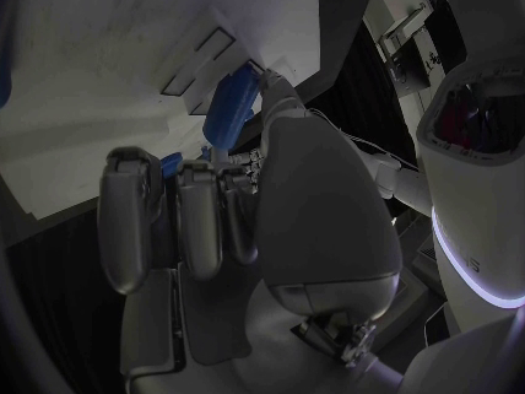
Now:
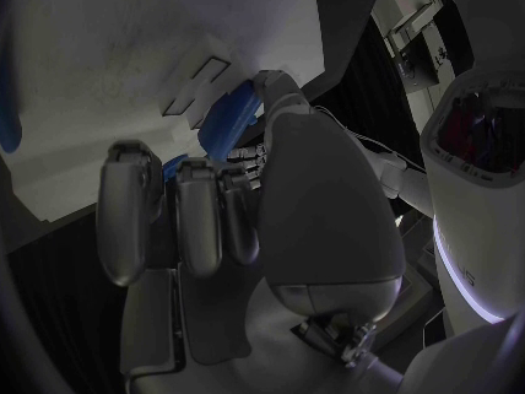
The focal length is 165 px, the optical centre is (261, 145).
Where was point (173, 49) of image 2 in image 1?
[178, 19]
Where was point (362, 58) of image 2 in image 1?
[354, 63]
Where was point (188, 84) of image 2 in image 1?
[191, 57]
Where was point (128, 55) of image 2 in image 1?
[132, 18]
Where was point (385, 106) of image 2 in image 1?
[378, 110]
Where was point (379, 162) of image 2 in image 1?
[374, 163]
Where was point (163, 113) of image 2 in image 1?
[162, 91]
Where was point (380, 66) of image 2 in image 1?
[372, 71]
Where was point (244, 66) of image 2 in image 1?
[247, 47]
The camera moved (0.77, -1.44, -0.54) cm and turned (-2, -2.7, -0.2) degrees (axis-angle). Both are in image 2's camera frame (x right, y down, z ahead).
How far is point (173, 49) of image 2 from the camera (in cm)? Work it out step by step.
Same point in image 1: (178, 19)
Lens distortion: too large to triangulate
Estimated depth ≈ 7.7 cm
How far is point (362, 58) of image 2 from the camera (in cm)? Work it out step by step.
Same point in image 1: (354, 63)
Lens distortion: too large to triangulate
Estimated depth ≈ 108.5 cm
